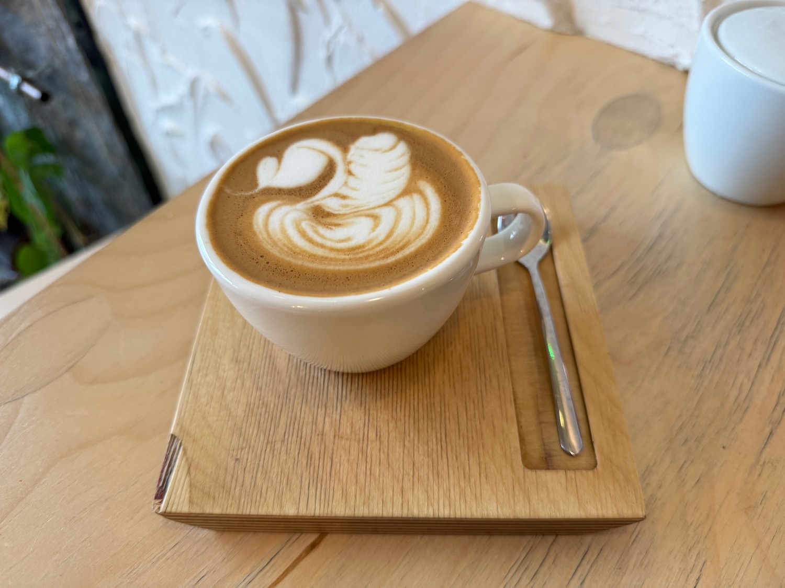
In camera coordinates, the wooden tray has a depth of twenty-six centimetres.
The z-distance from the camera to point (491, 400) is twenty-seven centimetres.
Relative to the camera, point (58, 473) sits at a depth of twenty-six centimetres.
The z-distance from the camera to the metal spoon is twenty-eight centimetres.
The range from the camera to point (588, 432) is twenty-six centimetres.
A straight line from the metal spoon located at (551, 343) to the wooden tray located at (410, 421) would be six centimetres long.
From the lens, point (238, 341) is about twenty-nine centimetres away.
